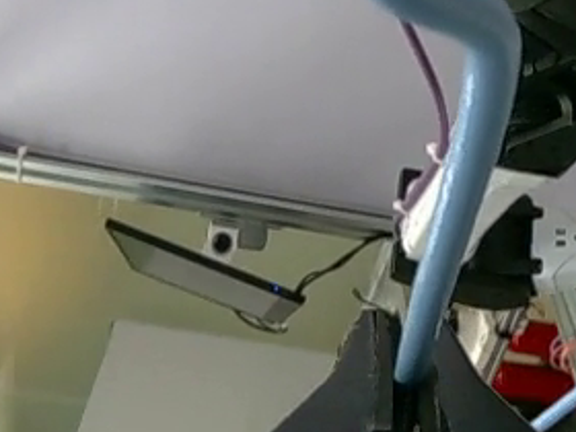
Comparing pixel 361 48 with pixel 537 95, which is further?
pixel 361 48

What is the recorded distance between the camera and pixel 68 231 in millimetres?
3067

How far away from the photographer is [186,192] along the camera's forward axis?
36.99 inches

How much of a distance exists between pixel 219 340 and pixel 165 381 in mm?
284

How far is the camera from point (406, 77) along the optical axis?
85.2 centimetres

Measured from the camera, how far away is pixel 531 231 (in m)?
0.602

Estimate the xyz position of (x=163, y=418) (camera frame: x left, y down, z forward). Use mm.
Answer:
(404, 674, 2795)

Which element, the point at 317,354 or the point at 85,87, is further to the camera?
the point at 317,354

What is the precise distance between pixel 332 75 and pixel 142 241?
0.259 meters

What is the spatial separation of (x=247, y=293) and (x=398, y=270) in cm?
22.3

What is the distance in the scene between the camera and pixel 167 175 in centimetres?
95.1

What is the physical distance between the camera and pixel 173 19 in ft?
2.770

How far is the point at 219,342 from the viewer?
10.241 feet

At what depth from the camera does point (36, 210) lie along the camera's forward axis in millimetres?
3035

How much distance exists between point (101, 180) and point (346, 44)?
315 millimetres

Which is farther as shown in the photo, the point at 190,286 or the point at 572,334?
the point at 572,334

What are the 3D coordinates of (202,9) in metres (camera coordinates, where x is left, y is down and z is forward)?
(0.084, -0.210, 0.835)
